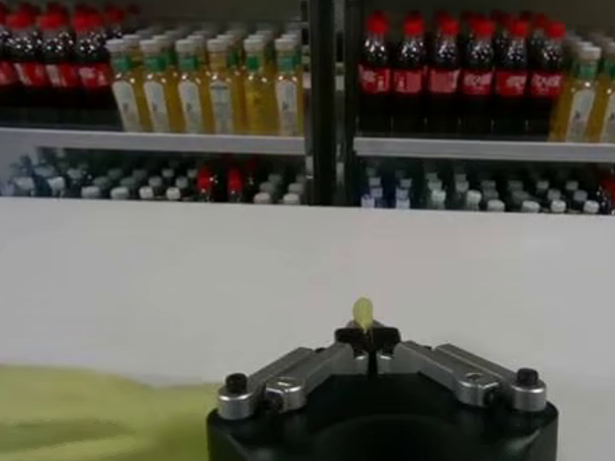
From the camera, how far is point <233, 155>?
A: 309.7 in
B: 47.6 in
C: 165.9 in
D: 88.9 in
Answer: B: 47.6 in
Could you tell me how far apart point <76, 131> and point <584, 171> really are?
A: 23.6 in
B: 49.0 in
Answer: B: 49.0 in
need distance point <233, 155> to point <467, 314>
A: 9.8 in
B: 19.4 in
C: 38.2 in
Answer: C: 38.2 in
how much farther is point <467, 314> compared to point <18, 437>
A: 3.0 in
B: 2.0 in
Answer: A: 3.0 in
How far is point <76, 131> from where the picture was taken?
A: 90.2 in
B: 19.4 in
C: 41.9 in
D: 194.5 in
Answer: C: 41.9 in
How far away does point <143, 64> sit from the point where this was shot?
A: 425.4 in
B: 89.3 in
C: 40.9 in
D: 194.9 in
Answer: C: 40.9 in
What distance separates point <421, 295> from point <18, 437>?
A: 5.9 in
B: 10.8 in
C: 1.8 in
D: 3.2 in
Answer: B: 10.8 in
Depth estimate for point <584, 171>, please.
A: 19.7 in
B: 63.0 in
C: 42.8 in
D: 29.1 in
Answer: C: 42.8 in
